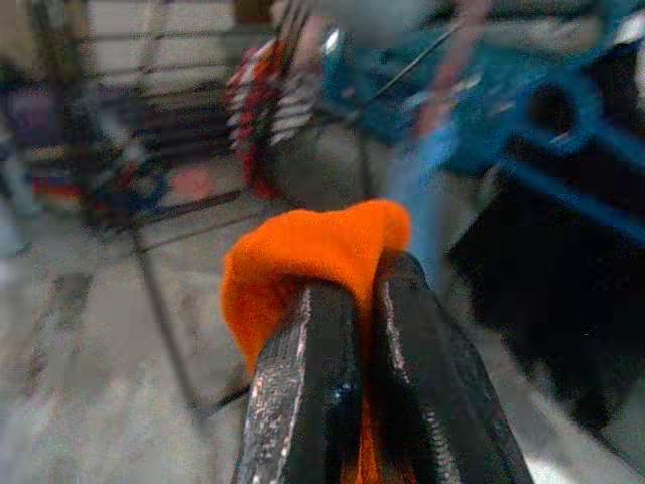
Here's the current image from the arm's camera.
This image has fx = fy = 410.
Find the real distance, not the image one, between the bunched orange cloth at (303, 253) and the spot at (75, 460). around 97.0 cm
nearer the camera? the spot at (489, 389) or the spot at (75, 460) the spot at (489, 389)
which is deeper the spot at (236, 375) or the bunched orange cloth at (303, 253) the spot at (236, 375)
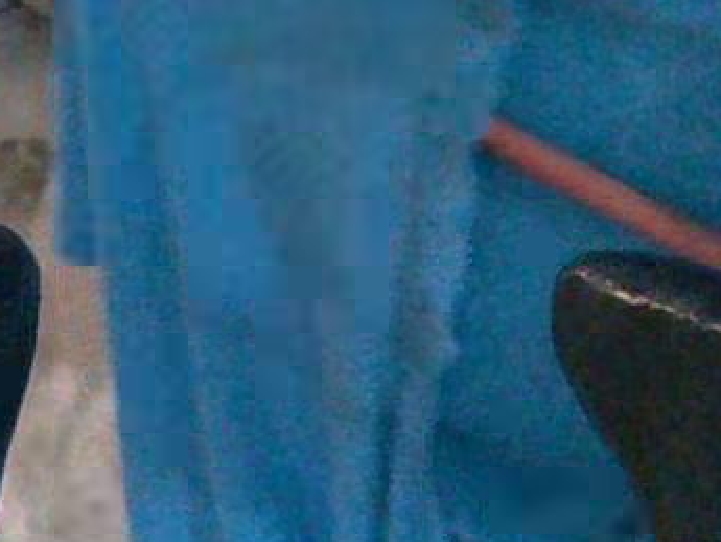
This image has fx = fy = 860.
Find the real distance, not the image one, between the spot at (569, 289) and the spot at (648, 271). around 1.3 cm
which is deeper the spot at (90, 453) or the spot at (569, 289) the spot at (90, 453)
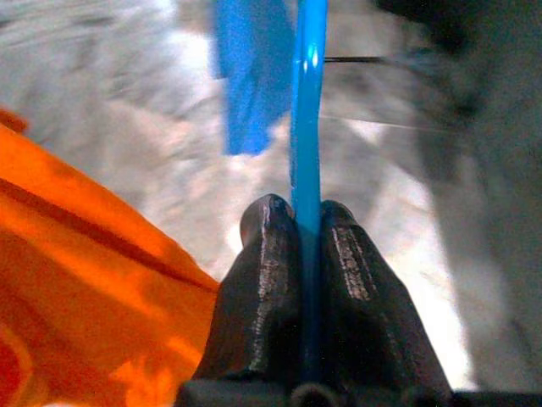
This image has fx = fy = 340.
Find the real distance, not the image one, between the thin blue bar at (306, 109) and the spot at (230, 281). around 5.1 cm
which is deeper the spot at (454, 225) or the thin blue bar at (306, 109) the spot at (454, 225)
